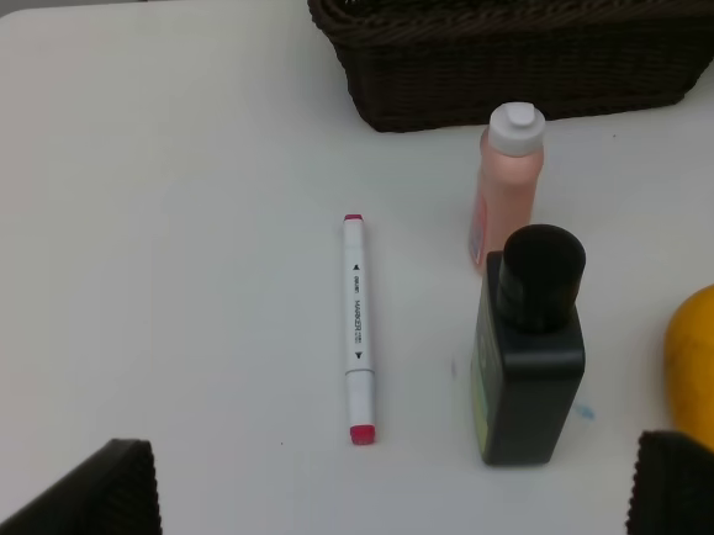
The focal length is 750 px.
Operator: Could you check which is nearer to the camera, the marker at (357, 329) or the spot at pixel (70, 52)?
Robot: The marker at (357, 329), by the look of it.
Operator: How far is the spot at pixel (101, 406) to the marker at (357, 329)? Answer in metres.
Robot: Just about 0.143 metres.
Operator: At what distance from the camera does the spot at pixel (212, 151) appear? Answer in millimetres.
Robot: That's 528 millimetres.
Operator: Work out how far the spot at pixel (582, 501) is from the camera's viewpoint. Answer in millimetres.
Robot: 366 millimetres, roughly.
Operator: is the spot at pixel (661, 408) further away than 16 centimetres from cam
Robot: yes
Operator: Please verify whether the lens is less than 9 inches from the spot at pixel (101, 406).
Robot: no
